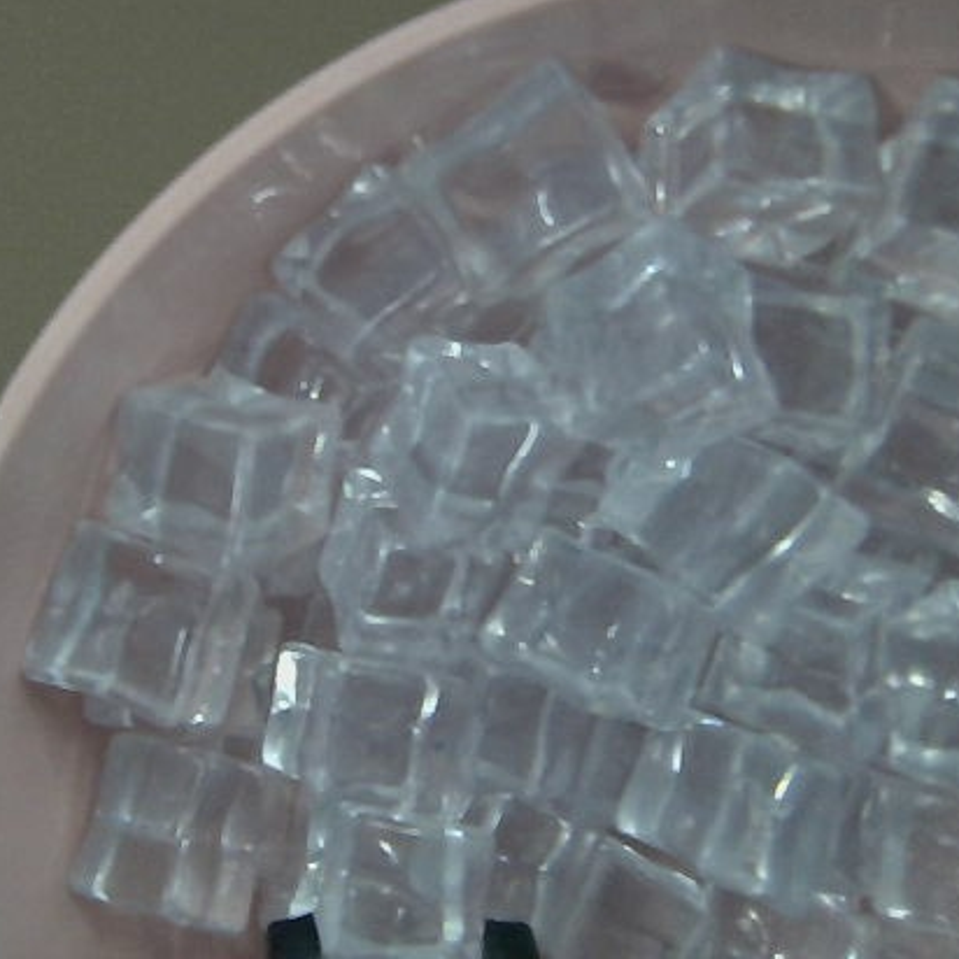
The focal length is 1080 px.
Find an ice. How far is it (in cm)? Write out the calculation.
Position in the image: (759, 154)
Opposite edges: (646, 135), (881, 182)
Size in the image = √((881 - 646)² + (182 - 135)²) = 240 px
True size ≈ 3.2 cm
Depth = focal length · true size / size in the image = 1080 · 3.2 / 240 = 14.4 cm
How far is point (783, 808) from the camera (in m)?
0.155
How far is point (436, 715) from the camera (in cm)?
15.9
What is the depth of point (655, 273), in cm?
14.6
